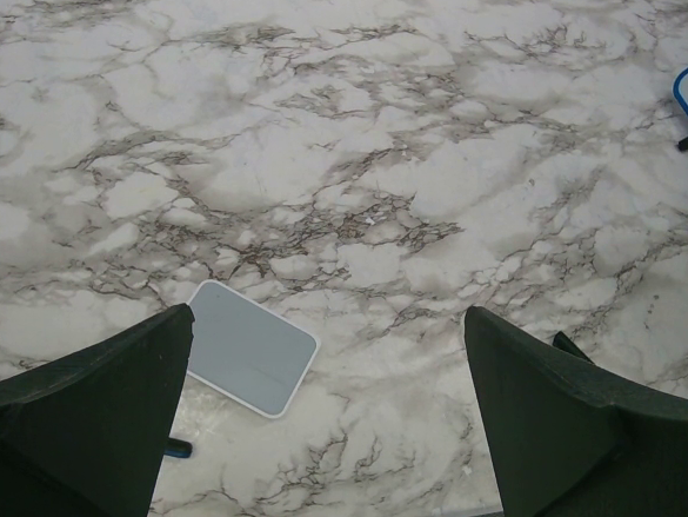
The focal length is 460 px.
the spot at pixel (68, 118) camera depth	0.406 metres
the spot at pixel (248, 393) camera depth	0.328 metres
the spot at pixel (680, 512) camera depth	0.057 metres
the spot at pixel (518, 242) camera depth	0.445 metres
the spot at pixel (519, 481) camera depth	0.102 metres
the spot at pixel (616, 51) camera depth	0.583 metres
